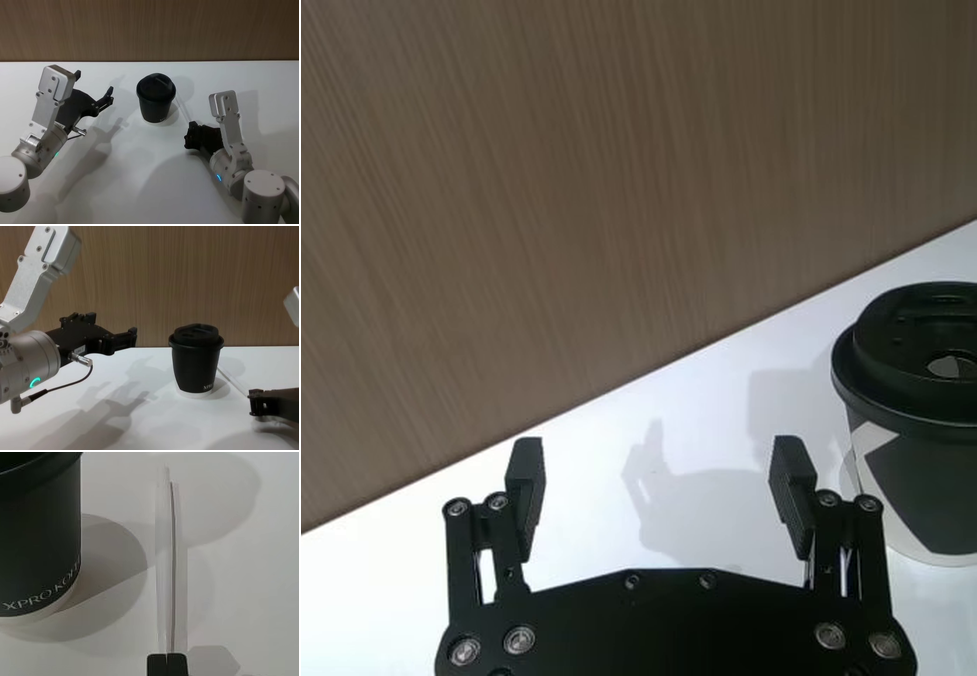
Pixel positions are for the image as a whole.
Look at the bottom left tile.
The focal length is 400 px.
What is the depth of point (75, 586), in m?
0.219
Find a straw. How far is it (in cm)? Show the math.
Position in the image: (169, 568)
Opposite edges: (155, 558), (187, 558)
Size in pixels = 187 - 155 = 32 px
Physical size: about 1.8 cm
Depth = focal length * physical size / size in pixels = 400 * 1.8 / 32 = 22.5 cm
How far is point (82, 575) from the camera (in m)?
0.226
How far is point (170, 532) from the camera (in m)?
0.248
